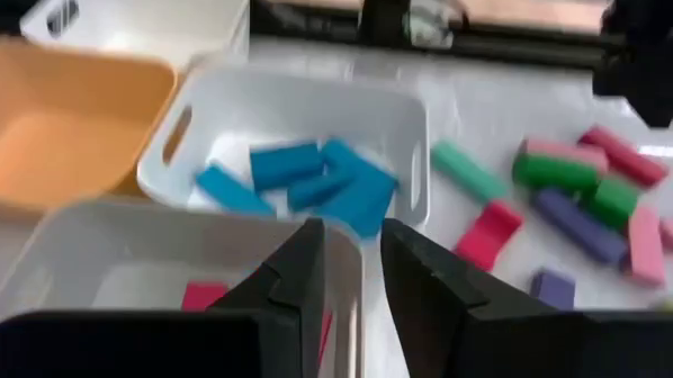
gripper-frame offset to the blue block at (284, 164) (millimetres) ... left by 35, then down by 44, then forward by 193
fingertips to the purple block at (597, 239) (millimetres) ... right by 226, then down by 100, then forward by 169
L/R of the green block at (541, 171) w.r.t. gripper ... right
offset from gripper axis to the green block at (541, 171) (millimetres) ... right by 197, then down by 58
